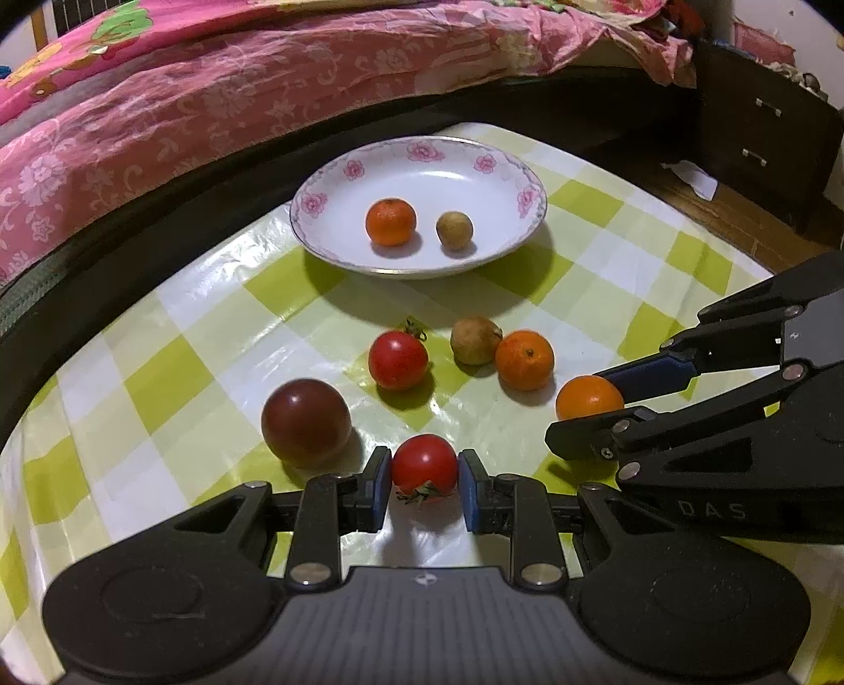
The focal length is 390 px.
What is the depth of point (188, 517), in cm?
7.3
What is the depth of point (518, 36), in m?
0.362
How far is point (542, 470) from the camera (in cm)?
17.9
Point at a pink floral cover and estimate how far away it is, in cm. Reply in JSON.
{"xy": [198, 100], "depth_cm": 21.5}
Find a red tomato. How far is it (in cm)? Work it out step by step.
Position in the image: (396, 355)
Edge pixels: (368, 360), (428, 360)
Span in pixels = 428 - 368 = 60 px
Real span ≈ 3.0 cm
Depth = focal length × real span / span in pixels = 390 × 3.0 / 60 = 19.5 cm
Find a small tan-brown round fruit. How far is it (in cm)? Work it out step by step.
Position in the image: (476, 339)
Edge pixels: (469, 365), (481, 317)
Span in pixels = √((481 - 469)² + (365 - 317)²) = 49 px
Real span ≈ 2.7 cm
Depth = focal length × real span / span in pixels = 390 × 2.7 / 49 = 21.5 cm
